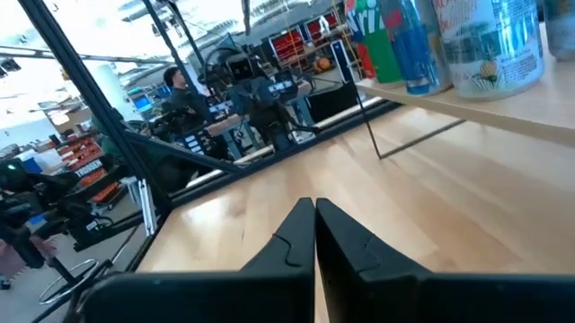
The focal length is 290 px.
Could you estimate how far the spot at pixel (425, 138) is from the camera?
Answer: The spot at pixel (425, 138) has a depth from the camera of 0.530 meters.
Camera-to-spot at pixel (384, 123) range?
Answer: The depth of the spot at pixel (384, 123) is 0.687 meters.
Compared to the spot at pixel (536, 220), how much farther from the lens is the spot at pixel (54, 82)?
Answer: The extra depth of the spot at pixel (54, 82) over the spot at pixel (536, 220) is 3.683 meters.
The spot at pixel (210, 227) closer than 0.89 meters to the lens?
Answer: yes
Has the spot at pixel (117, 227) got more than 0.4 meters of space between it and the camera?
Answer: yes
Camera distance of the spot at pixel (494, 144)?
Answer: Measured from the camera, the spot at pixel (494, 144) is 0.417 meters away.
